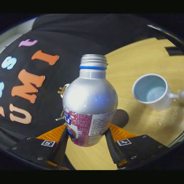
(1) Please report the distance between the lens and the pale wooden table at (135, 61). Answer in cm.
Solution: 28.8
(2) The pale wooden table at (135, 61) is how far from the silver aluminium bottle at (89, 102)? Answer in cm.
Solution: 31.8
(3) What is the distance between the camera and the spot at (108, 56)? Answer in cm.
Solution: 50.5
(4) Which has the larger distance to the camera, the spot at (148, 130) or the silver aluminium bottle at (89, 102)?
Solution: spot at (148, 130)
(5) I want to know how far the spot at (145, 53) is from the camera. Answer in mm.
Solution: 248
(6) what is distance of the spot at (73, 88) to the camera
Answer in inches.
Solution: 3.3
